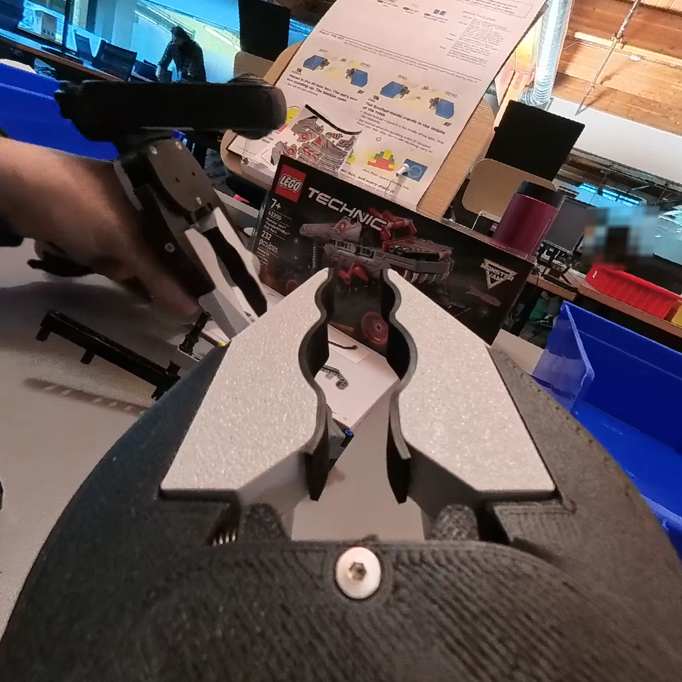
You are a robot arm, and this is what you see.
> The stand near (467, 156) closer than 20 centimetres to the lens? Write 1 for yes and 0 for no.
0
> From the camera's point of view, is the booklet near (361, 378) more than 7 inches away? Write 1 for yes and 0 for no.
1
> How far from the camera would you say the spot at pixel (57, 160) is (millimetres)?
around 229 millimetres
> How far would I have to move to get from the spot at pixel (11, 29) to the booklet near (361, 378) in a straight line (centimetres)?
around 548 centimetres
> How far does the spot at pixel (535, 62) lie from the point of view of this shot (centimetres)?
around 437 centimetres
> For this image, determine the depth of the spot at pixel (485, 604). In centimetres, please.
around 5 centimetres
